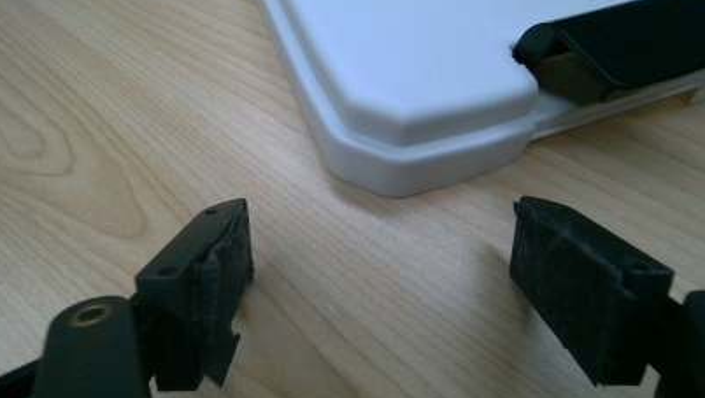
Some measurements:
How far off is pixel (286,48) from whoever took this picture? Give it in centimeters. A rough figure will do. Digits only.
12
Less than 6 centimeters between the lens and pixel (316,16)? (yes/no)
no
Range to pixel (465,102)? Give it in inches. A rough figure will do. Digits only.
4
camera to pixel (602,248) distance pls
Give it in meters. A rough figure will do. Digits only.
0.07
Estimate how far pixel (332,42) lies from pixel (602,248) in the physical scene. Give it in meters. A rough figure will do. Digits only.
0.08
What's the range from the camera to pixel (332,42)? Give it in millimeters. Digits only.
108
